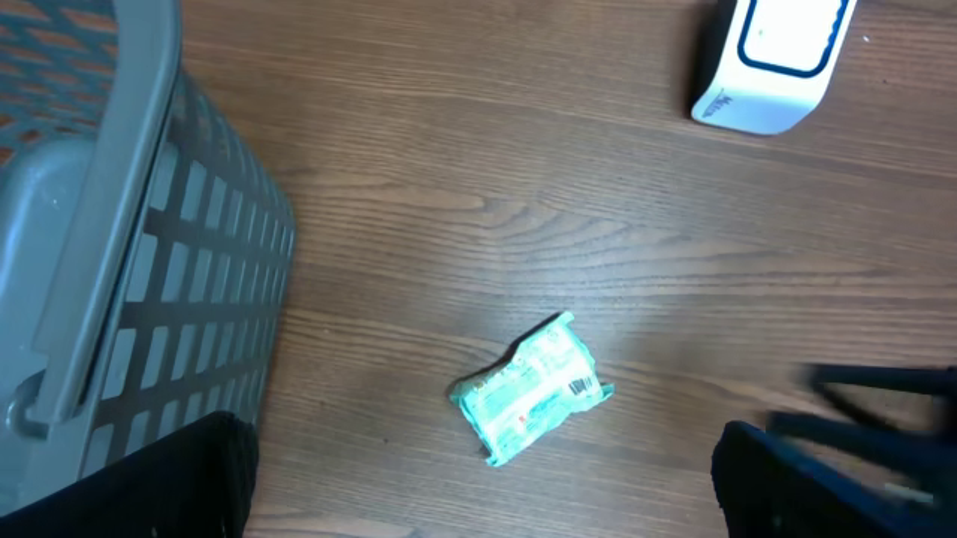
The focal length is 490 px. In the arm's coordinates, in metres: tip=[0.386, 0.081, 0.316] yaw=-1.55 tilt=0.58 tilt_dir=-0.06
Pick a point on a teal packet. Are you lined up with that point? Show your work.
Teal packet: pixel (519, 398)
Where the gripper would land: (461, 354)
Gap right in the image ≈ 0.046 m
Gap up in the image ≈ -0.033 m
Image right, in the arm's axes = (cos(yaw), sin(yaw)) = (cos(-1.55), sin(-1.55)) = (0.021, -1.000)
Image up, in the arm's axes = (-sin(yaw), cos(yaw)) = (1.000, 0.021)
Move = gap right * image right + gap up * image up = 0.046 * (0.021, -1.000) + (-0.033) * (1.000, 0.021) = (-0.032, -0.047) m
Goal = tip + move = (0.386, 0.081) + (-0.032, -0.047) = (0.354, 0.034) m
Distance to move = sqrt((-0.032)^2 + (-0.047)^2) = 0.057 m
Lined up (within 0.02 m)? 0.057 >= 0.02, so no
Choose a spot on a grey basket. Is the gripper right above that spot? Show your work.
Grey basket: pixel (124, 386)
Where the gripper would land: (461, 354)
Gap right in the image ≈ -0.127 m
Gap up in the image ≈ 0.000 m
Image right, in the arm's axes = (cos(yaw), sin(yaw)) = (cos(-1.55), sin(-1.55)) = (0.021, -1.000)
Image up, in the arm's axes = (-sin(yaw), cos(yaw)) = (1.000, 0.021)
Move = gap right * image right + gap up * image up = -0.127 * (0.021, -1.000) + 0.000 * (1.000, 0.021) = (-0.003, 0.127) m
Goal = tip + move = (0.386, 0.081) + (-0.003, 0.127) = (0.383, 0.208) m
Distance to move = sqrt((-0.003)^2 + 0.127^2) = 0.127 m
Lined up (within 0.02 m)? 0.127 >= 0.02, so no
